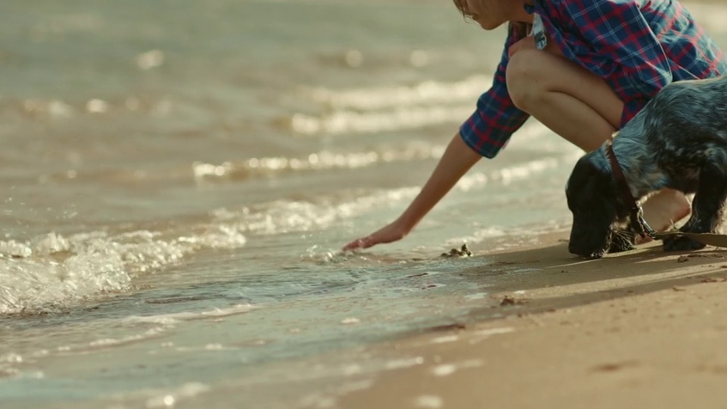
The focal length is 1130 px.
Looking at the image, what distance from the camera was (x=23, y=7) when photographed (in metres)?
33.5

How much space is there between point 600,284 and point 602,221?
537mm

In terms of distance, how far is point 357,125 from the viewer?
32.9ft

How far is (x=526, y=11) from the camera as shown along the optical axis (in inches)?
178

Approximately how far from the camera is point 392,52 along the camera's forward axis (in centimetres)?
1744

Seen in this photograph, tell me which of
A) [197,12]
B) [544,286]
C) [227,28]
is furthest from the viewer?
[197,12]

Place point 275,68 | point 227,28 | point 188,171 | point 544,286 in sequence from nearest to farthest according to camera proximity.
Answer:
point 544,286, point 188,171, point 275,68, point 227,28

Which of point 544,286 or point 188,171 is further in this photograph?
point 188,171

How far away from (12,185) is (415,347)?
14.8 feet

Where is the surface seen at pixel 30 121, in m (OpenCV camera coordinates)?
(-2.80, -0.70, 9.55)

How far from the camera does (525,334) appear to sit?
10.2ft

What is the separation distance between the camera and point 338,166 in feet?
25.9

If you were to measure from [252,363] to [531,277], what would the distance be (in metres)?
1.36

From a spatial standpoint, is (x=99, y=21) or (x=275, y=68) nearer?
(x=275, y=68)

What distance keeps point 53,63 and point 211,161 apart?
7.51m

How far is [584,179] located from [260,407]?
6.42ft

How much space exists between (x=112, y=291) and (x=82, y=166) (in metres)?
3.51

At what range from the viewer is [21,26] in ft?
75.6

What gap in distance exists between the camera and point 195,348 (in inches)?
130

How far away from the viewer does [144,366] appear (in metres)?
3.12

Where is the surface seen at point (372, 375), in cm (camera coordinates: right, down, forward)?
(2, 43, 282)

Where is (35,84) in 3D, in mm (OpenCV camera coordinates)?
(-3528, -1290, 12210)

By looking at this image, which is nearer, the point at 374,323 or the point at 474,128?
the point at 374,323
